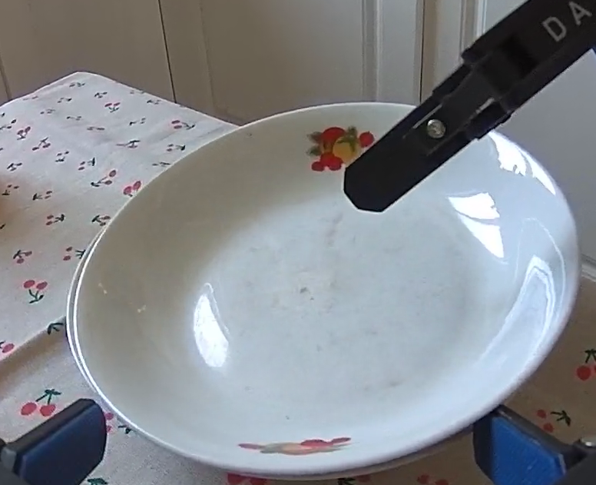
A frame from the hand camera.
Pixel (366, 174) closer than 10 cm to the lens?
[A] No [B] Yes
[A] No
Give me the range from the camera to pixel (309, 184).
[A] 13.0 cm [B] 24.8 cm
[B] 24.8 cm
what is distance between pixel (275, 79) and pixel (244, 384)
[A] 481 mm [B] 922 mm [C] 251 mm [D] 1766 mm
[B] 922 mm
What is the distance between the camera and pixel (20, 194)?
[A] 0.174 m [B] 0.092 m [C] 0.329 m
[C] 0.329 m
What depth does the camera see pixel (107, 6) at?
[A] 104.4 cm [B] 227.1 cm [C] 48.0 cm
[A] 104.4 cm
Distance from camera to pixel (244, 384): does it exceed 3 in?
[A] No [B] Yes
[B] Yes
